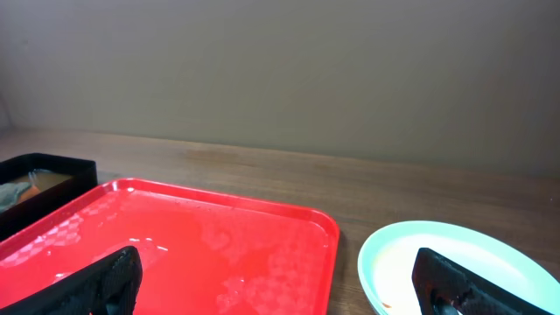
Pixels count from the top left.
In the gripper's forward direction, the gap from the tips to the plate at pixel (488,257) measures 183 mm.
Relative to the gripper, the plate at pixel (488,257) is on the right.
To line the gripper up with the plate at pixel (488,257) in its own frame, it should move 249 mm to the right and 176 mm down.
